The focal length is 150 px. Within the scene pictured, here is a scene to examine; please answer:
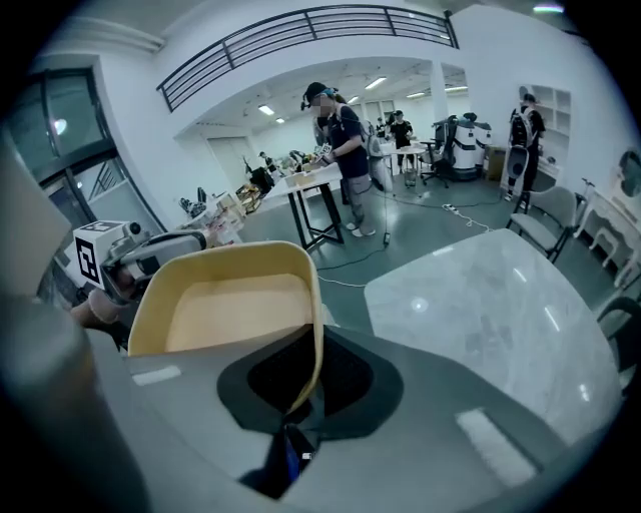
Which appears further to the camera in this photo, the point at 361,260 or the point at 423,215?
the point at 423,215

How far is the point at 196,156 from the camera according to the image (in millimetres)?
2511

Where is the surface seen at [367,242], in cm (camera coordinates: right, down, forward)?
(51.2, -9.1, 152.9)

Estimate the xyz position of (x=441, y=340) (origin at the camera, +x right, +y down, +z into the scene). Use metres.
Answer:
(0.235, 0.169, 0.216)

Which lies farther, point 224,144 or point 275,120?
point 275,120

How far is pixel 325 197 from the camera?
134.1 cm

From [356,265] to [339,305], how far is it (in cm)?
41.8

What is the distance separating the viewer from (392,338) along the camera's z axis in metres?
0.255

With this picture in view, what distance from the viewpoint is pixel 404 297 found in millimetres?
309

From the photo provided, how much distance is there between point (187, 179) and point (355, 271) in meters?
3.409

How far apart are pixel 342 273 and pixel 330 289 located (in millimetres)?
190

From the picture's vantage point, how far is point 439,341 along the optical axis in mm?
217

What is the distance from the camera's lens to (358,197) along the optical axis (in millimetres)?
1300

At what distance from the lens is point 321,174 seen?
4.151ft

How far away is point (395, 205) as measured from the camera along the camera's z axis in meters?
1.888

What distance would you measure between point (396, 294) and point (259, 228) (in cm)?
263.7

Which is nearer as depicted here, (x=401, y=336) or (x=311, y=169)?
(x=401, y=336)

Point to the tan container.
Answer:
(235, 300)
